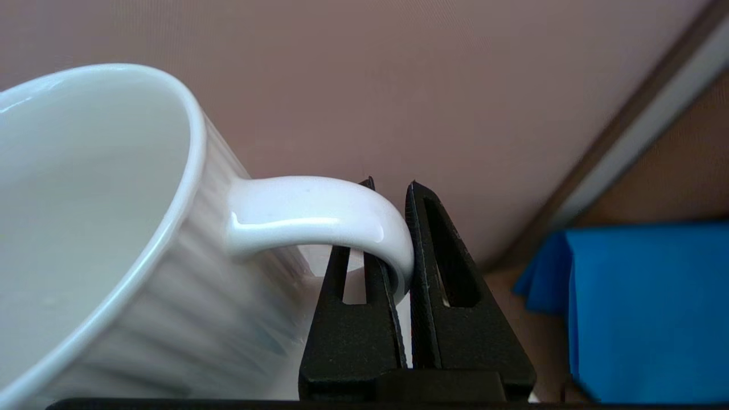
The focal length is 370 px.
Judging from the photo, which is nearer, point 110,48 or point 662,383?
point 110,48

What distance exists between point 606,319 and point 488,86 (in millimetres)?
365

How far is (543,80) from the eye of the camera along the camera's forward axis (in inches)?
14.37

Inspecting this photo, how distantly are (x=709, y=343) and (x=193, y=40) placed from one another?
719 mm

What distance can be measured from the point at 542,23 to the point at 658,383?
0.506m

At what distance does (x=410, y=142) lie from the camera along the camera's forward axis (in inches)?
15.36

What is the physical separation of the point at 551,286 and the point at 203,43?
1.680ft

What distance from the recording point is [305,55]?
10.86 inches

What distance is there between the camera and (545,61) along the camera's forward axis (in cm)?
34.4

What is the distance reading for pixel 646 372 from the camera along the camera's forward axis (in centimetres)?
49.3

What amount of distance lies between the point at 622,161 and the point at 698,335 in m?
0.270

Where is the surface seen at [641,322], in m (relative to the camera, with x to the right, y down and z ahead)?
(0.379, 0.160, 0.496)

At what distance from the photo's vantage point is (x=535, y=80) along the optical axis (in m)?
0.362

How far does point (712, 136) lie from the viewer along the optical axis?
16.00 inches

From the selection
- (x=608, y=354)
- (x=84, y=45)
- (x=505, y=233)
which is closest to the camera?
(x=84, y=45)

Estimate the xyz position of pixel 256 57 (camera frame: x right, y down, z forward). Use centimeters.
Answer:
(-8.0, -10.9, 26.7)

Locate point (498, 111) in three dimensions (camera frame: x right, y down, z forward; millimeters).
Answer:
(140, -100, 386)

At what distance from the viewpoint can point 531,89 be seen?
370 mm

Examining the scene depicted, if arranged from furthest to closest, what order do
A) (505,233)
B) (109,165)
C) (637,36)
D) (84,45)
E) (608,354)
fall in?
1. (505,233)
2. (608,354)
3. (637,36)
4. (84,45)
5. (109,165)

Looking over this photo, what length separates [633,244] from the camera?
511 millimetres

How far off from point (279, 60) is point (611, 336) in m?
0.533

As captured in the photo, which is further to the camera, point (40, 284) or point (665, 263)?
point (665, 263)

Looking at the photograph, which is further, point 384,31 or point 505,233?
point 505,233
